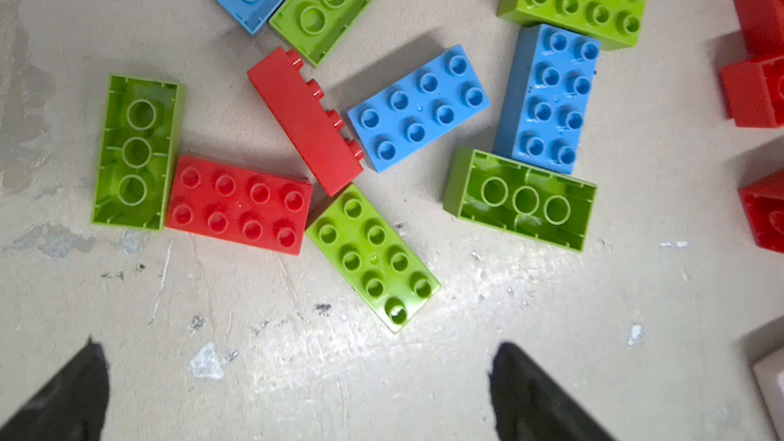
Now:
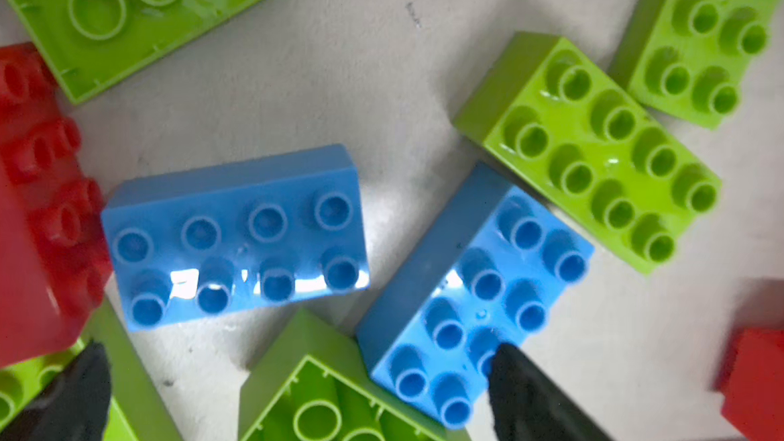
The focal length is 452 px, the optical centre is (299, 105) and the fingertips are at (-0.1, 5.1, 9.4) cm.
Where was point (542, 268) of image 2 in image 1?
[575, 58]
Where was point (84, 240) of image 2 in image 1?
[345, 129]
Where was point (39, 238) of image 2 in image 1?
[333, 124]
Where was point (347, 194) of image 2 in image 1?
[462, 55]
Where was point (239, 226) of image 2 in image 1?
[417, 89]
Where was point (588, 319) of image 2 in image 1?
[626, 99]
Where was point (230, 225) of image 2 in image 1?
[413, 90]
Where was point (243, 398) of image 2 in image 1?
[447, 202]
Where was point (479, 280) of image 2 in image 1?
[545, 75]
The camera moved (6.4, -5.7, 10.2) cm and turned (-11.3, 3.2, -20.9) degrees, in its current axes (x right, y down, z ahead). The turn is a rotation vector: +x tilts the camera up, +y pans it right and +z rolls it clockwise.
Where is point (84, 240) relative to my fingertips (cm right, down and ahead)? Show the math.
Same point in image 1: (345, 129)
Lens distortion: small
Without the rotation = (345, 129) rotated by (11.3, -3.2, 20.9) degrees = (325, 52)
Parallax in x = 325 - 84 = 241 px
Pixels from centre = 325 - 299 = 26 px
Depth = (focal length × move right - pixels from centre × move ahead) / parallax = (452 × 6.4 - 26 × 10.2) / 241 = (2892.8 - 265.2) / 241 = 2627.6 / 241 = 10.9 cm
Right of the camera ≈ -5.2 cm
Down from the camera ≈ 3.1 cm
From the fingertips = (right, down, depth) - fingertips = (-5.2, 3.1, 10.9) - (-0.1, 5.1, 9.4) = (-5.1, -2.0, 1.5) cm
Would closing now pinch that exact spot? no
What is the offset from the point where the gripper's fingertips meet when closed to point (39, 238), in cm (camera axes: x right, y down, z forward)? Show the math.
Same point in image 1: (333, 124)
Lens distortion: small
Without the rotation = (333, 124) rotated by (11.3, -3.2, 20.9) degrees = (315, 43)
Parallax in x = 315 - 39 = 276 px
Pixels from centre = 315 - 299 = 16 px
Depth = (focal length × move right - pixels from centre × move ahead) / parallax = (452 × 6.4 - 16 × 10.2) / 276 = (2892.8 - 163.2) / 276 = 2729.6 / 276 = 9.9 cm
Right of the camera ≈ -5.7 cm
Down from the camera ≈ 2.7 cm
From the fingertips = (right, down, depth) - fingertips = (-5.7, 2.7, 9.9) - (-0.1, 5.1, 9.4) = (-5.6, -2.4, 0.5) cm
Would closing now pinch that exact spot? no
